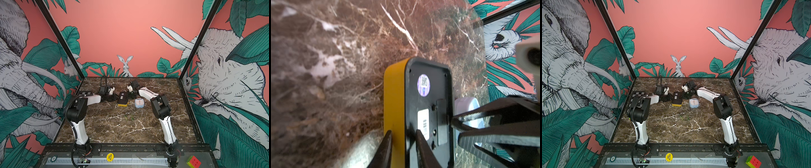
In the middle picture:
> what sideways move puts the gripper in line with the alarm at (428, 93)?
Right by 3.0 cm.
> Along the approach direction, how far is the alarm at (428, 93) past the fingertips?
About 3.1 cm.
